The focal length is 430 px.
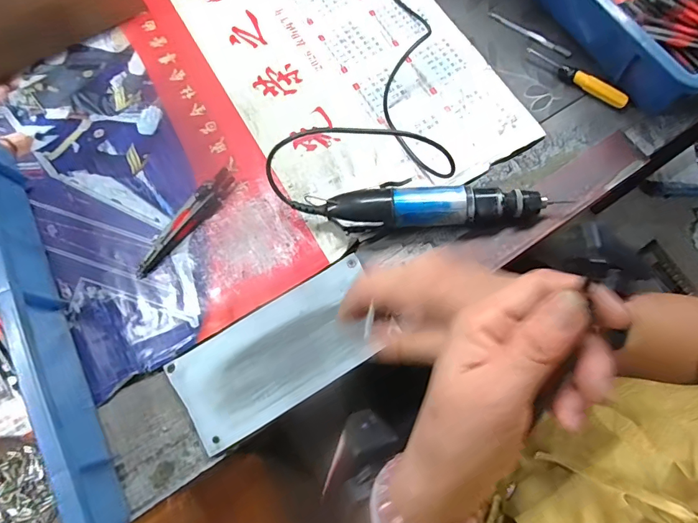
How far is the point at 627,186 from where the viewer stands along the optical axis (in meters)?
0.926

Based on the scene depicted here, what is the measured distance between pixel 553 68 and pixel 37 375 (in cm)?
57.4

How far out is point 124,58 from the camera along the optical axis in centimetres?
52.6

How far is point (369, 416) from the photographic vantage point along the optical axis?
29.9cm

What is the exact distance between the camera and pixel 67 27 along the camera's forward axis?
0.522 metres

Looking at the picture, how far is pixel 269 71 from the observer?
50.3 cm

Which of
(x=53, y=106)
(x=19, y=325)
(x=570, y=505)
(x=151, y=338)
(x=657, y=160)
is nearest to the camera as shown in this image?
(x=570, y=505)

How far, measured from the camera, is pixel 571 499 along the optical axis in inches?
9.75

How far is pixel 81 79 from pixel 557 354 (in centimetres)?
58.5

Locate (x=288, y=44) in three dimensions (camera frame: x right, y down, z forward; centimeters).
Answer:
(-7.0, -26.2, 51.1)

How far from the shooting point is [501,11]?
1.626 ft

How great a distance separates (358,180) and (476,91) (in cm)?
17.4

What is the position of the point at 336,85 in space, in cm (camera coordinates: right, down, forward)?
(-1.2, -20.5, 48.9)

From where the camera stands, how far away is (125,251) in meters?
0.467

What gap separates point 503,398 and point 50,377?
0.360 metres

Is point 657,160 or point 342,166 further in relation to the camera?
point 657,160

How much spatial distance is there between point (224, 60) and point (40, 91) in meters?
0.208

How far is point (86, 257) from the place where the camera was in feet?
1.541

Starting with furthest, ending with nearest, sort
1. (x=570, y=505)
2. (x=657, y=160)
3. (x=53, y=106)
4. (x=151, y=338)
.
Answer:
(x=657, y=160) → (x=53, y=106) → (x=151, y=338) → (x=570, y=505)

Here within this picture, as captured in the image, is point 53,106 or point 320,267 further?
point 53,106

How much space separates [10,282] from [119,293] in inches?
3.37

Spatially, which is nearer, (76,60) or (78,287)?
(78,287)

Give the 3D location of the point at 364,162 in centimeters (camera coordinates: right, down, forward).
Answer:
(2.0, -10.9, 46.0)
